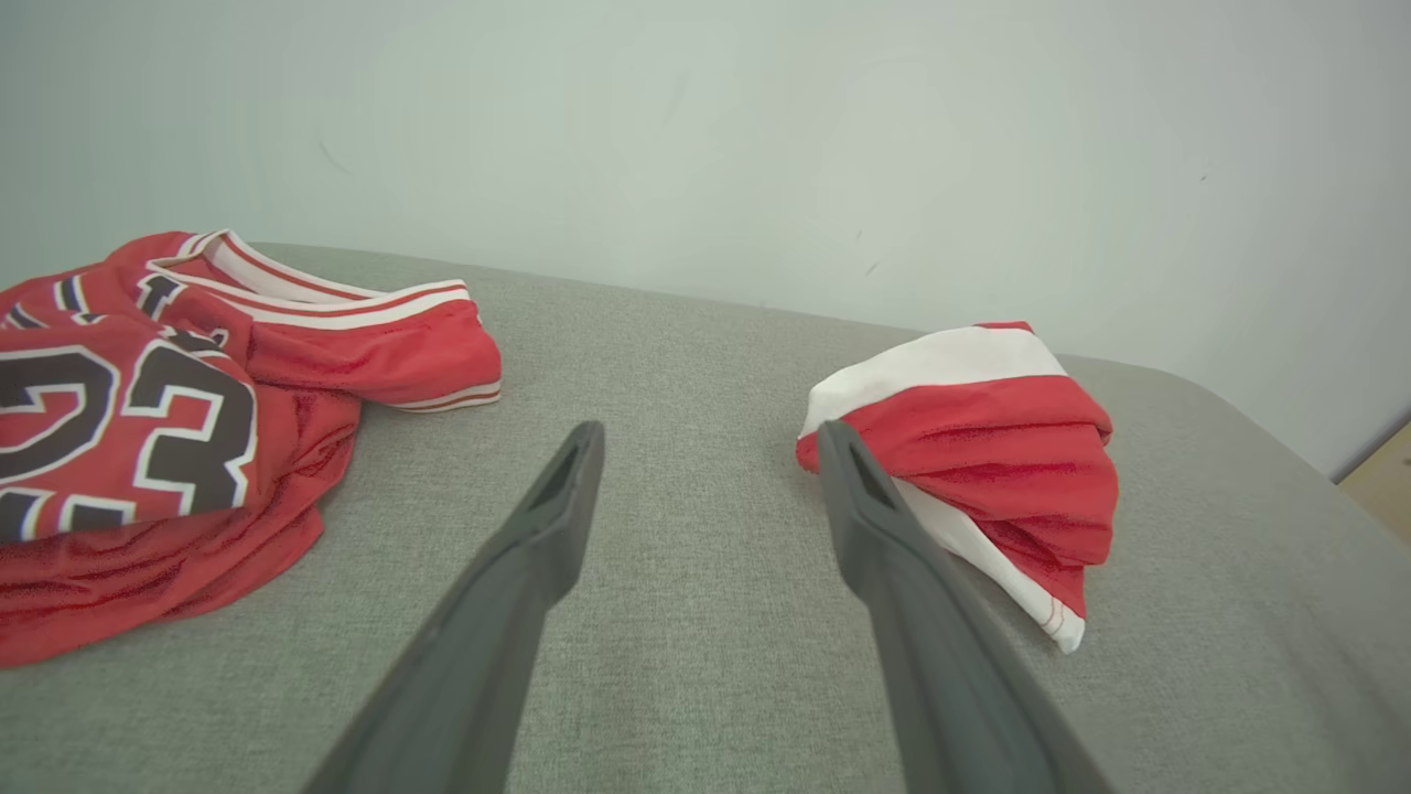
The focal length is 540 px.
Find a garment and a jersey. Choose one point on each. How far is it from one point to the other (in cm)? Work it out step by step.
Garment: pixel (969, 441), depth ≈ 24.3 cm
Jersey: pixel (165, 419), depth ≈ 15.7 cm
Gap across the image ≈ 28.7 cm
Depth gap = 24.3 − 15.7 = 8.6 cm
Distance = √(gap across the image² + depth gap²) = √(28.7² + 8.6²) = 30.0 cm
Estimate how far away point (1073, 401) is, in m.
0.278
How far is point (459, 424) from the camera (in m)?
0.255
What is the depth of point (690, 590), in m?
0.213
